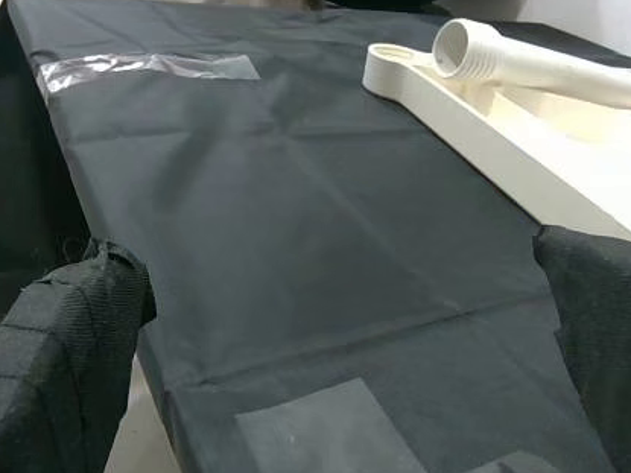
the point at 35,14 z distance from camera - 21.0 inches.
viewer distance to the point at 440,406 - 9.3 inches.
the point at 285,35 or the point at 202,282 in front - The point at 202,282.
dist the point at 285,35 to the point at 202,282 - 15.9 inches.
Distance (the point at 440,245, the point at 402,295) - 2.2 inches.
camera proximity the point at 285,400 vs the point at 402,295 - The point at 285,400.
depth reading for the point at 440,245 - 13.1 inches.
